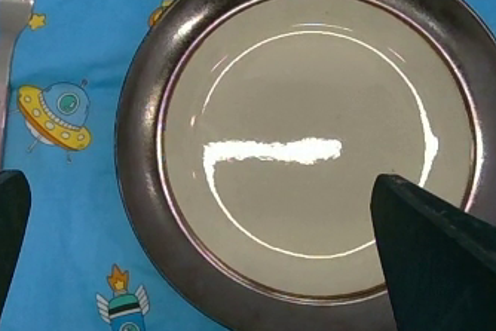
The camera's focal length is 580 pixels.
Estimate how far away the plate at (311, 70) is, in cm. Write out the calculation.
Physical span: about 21.9 cm
Edge pixels: (168, 279), (463, 3)
Span in the image = sqrt((463 - 168)^2 + (279 - 3)^2) = 404 px
Depth = focal length * physical span / span in the image = 580 * 21.9 / 404 = 31.4 cm
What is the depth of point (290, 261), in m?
0.316
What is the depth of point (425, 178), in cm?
32.3
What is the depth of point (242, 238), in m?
0.319
